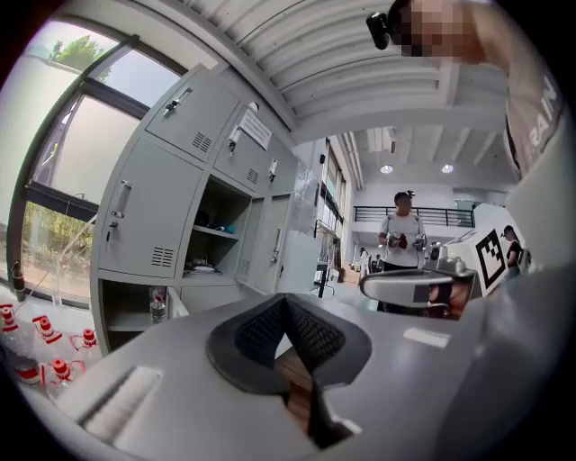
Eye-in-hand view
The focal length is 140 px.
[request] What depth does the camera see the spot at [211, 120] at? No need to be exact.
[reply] Close to 44 centimeters.
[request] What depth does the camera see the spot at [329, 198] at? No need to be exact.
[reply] Close to 399 centimeters.
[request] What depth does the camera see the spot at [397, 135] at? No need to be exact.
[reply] Close to 342 centimeters.
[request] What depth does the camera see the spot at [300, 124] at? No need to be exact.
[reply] Close to 163 centimeters.
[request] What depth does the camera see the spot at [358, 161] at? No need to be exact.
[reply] Close to 493 centimeters.
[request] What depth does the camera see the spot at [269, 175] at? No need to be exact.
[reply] Close to 76 centimeters.
